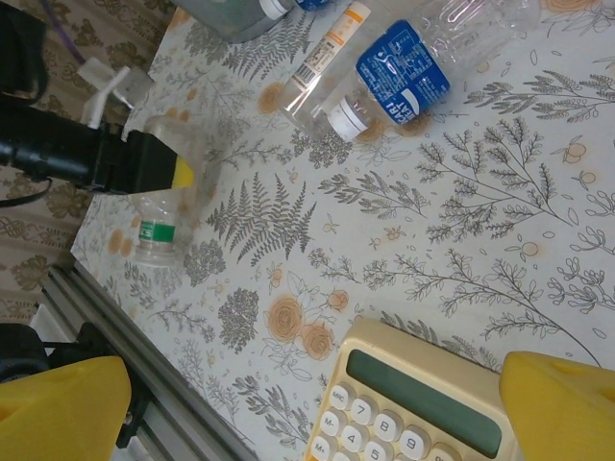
Quick one: how much further out is the point at <189, 164> than the point at <565, 444>? 37.0 centimetres
Find the distance between the point at <120, 405> and the camera. 9.0 centimetres
Distance from the slim tube at <328, 48> to the blue-labelled bottle at <399, 72>? 7.9 centimetres
How far is the blue-labelled bottle at <399, 72> from me, looking through this camera? 26.4 centimetres
So which is further, the slim tube at <328, 48> or the point at <84, 324>? the point at <84, 324>
What depth does the camera see the point at <553, 334> at? 21.8 centimetres
Which lies at the greater depth: the point at <318, 121> or the point at <404, 230>? the point at <318, 121>
